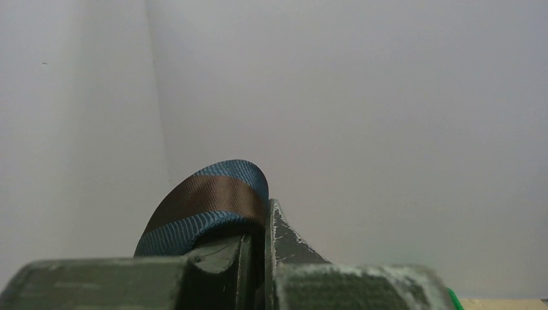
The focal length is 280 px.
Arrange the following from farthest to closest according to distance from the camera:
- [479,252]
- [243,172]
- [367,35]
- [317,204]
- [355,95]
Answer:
[479,252] > [317,204] > [355,95] > [367,35] > [243,172]

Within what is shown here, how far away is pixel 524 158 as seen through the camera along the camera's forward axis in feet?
2.269

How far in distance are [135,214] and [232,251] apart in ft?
1.869

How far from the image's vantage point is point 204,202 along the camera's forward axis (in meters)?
0.103

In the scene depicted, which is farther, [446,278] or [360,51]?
[446,278]

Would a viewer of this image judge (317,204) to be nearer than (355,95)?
No

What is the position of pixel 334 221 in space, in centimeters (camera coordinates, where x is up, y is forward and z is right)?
(-18.0, 77.3, 15.7)

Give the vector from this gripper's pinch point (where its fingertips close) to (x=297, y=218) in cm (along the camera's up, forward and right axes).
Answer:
(-14.8, 62.3, 6.2)

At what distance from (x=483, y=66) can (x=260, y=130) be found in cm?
51.8

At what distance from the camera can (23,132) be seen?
1.052ft

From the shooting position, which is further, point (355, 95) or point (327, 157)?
point (327, 157)

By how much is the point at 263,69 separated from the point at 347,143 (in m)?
0.265

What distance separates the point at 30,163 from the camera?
32.8 centimetres

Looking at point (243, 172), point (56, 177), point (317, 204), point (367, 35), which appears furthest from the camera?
point (317, 204)

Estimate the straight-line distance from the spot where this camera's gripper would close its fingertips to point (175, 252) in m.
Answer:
0.064

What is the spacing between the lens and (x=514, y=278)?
836 mm

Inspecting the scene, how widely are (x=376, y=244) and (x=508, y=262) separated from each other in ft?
1.324

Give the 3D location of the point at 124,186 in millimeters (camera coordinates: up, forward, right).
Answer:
(-58, 525, -290)

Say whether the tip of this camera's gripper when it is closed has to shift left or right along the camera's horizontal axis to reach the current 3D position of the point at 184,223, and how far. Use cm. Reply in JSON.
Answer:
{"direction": "left", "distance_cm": 2.6}

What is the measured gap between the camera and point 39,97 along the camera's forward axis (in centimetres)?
34.0

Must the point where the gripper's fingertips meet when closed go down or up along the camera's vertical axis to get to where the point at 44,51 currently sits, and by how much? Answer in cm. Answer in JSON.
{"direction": "up", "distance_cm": 15.6}

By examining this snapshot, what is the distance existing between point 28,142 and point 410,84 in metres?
0.682

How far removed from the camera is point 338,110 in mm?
654

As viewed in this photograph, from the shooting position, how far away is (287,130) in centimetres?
67.6

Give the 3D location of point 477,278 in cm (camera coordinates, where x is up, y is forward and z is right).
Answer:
(-37.0, 83.8, 60.6)

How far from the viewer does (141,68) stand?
0.575 m

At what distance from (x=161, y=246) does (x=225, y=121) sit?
1.943ft
